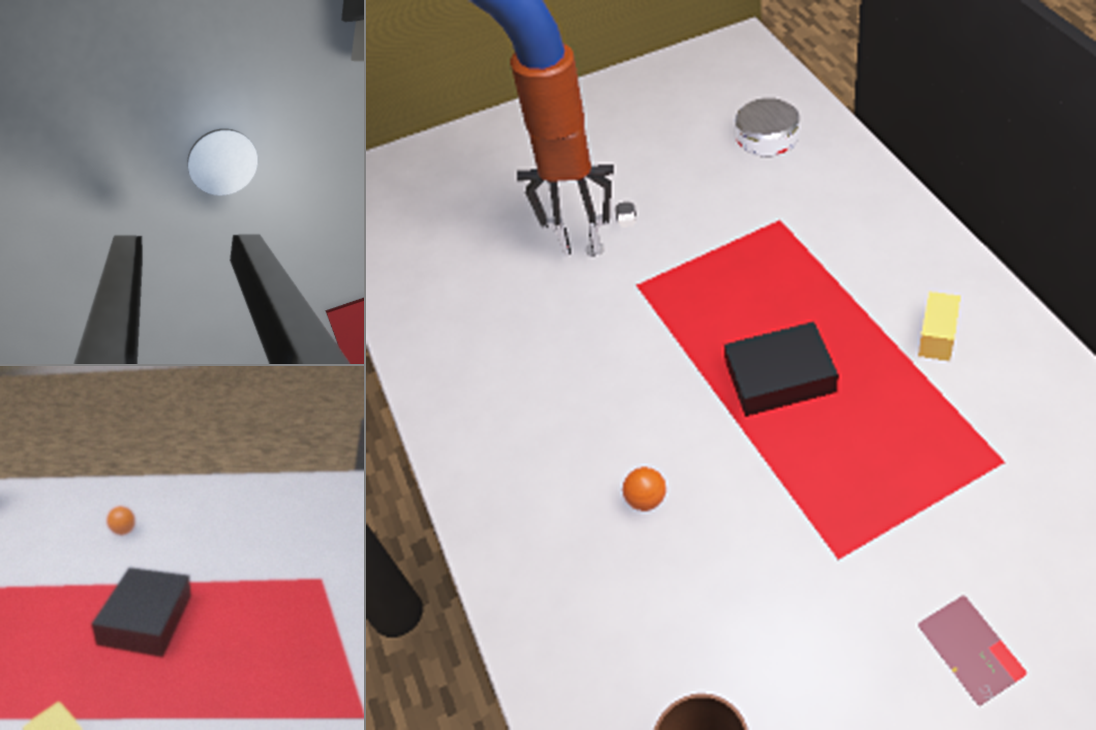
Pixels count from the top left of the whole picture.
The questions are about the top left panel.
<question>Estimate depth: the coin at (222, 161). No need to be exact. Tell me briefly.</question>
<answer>Depth: 9 cm.</answer>
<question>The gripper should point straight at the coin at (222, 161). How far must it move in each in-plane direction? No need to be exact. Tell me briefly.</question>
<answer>Shift 1 cm to the right and 2 cm up.</answer>
